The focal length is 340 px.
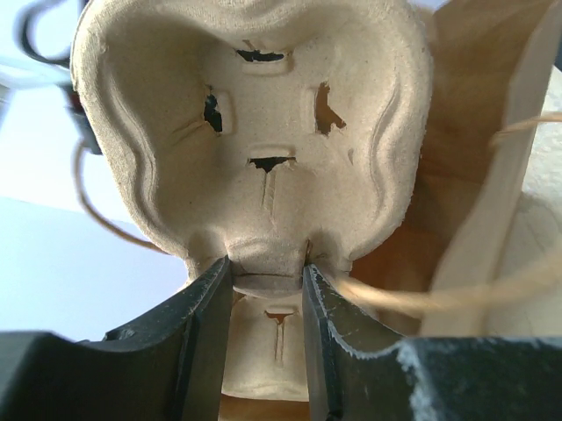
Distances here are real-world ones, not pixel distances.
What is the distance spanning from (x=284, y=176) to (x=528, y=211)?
1.202 ft

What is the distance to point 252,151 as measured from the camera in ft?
0.480

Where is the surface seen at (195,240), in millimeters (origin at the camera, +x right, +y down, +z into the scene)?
(-37, 11, 139)

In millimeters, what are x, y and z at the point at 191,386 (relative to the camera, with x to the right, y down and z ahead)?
(-23, 41, 81)

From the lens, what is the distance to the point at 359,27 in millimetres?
96

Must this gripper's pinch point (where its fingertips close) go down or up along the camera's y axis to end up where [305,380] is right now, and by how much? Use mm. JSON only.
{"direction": "down", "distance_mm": 56}

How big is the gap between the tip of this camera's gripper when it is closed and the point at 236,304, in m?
0.028

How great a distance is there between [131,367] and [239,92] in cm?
10.8

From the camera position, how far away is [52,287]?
2.048 feet

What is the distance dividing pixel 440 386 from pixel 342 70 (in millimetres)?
108

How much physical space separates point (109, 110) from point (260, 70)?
0.175 ft

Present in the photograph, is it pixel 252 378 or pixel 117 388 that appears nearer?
pixel 117 388

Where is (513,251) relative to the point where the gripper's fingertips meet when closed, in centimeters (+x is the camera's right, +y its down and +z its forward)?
(26.7, 1.9, 24.0)

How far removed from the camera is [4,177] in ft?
2.076

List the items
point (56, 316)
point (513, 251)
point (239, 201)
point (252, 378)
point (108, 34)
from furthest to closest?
1. point (56, 316)
2. point (513, 251)
3. point (252, 378)
4. point (239, 201)
5. point (108, 34)

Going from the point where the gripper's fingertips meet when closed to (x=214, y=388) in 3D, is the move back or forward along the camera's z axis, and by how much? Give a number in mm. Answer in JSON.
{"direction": "back", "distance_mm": 40}

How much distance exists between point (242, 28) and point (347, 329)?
83 mm

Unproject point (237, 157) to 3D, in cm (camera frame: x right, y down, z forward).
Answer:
(-2.1, -2.4, 14.8)

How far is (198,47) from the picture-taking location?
117mm

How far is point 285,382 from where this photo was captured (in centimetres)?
16.3

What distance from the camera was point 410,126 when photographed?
10.3 cm

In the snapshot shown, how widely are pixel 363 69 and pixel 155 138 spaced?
7.3 cm

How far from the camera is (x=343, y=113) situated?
0.408 feet

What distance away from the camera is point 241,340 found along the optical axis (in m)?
0.165

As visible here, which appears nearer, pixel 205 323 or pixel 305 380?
pixel 205 323

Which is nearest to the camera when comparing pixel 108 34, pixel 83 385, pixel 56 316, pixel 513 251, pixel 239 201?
pixel 83 385

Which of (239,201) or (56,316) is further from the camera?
(56,316)
